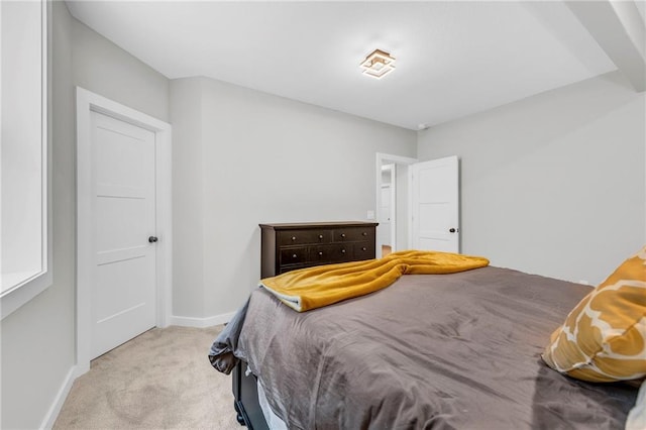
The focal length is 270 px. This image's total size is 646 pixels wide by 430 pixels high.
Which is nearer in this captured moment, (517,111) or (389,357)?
(389,357)

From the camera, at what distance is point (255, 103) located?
10.1 feet

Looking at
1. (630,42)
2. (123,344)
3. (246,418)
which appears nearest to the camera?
(246,418)

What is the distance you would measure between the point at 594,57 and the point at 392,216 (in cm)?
325

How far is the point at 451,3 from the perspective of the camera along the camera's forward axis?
5.91ft

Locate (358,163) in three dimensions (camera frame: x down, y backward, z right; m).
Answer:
(-0.77, -3.98, 0.53)

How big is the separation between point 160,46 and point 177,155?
971 millimetres

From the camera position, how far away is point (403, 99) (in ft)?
11.0

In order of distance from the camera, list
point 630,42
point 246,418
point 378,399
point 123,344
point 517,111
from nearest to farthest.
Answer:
point 378,399, point 246,418, point 630,42, point 123,344, point 517,111

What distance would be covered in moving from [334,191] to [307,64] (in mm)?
1652

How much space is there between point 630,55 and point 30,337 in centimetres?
430

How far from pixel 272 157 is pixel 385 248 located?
550 centimetres

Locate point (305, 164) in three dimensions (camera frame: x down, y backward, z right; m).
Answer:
(-0.66, -3.47, -0.23)

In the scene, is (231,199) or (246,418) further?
(231,199)

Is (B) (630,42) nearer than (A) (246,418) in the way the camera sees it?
No

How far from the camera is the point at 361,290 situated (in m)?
1.40

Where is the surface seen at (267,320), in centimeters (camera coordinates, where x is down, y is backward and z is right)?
(52, -132, -27)

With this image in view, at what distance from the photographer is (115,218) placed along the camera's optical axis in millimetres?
2352

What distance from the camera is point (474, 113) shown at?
12.6 ft

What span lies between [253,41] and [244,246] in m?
1.98

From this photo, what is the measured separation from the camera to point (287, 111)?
332cm

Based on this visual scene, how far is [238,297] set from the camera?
2.97 metres

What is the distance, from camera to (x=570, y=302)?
1333mm
